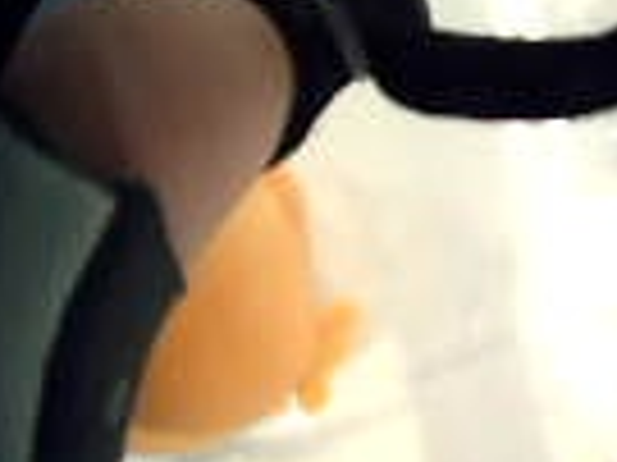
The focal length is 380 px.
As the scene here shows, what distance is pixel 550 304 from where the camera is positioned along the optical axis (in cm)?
18.5

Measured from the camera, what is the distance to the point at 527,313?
189 mm

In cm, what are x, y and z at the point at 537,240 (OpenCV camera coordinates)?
(12.9, 0.4, 18.7)

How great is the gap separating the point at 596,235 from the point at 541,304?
57mm

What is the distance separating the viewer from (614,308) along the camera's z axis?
177mm

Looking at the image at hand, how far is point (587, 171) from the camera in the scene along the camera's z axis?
0.587 feet

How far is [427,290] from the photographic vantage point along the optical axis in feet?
0.67

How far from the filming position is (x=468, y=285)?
197 millimetres

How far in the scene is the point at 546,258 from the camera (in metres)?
0.19

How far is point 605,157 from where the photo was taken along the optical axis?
175 mm

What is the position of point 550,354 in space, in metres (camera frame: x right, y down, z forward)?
(0.144, 0.078, 0.188)

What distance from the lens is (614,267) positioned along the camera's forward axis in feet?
0.57

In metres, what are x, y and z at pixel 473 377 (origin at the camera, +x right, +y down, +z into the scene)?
(0.092, 0.088, 0.198)
